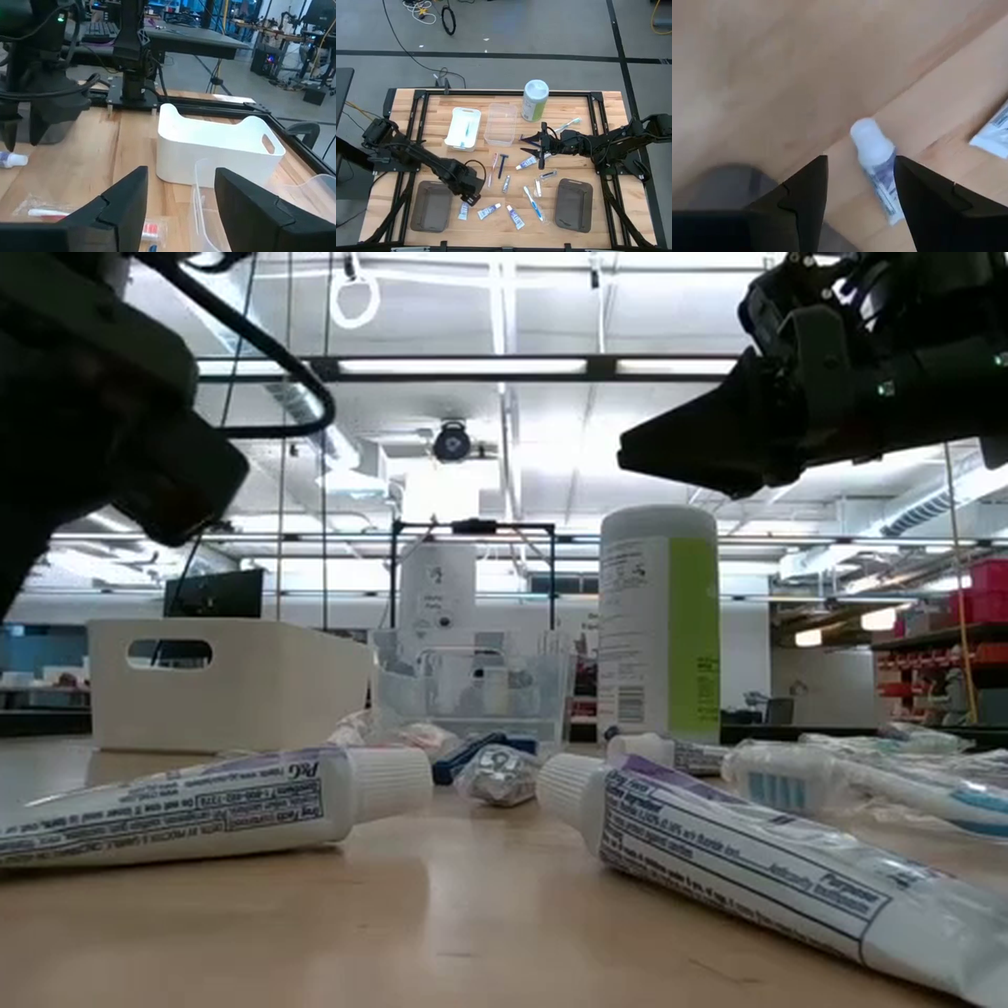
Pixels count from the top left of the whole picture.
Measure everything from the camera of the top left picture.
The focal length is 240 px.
To grasp the white tray near <217, 148>, the jaws have to slide right.
Depth-wise, along the approach, the white tray near <217, 148> lies in front of the fingers by 216 mm.
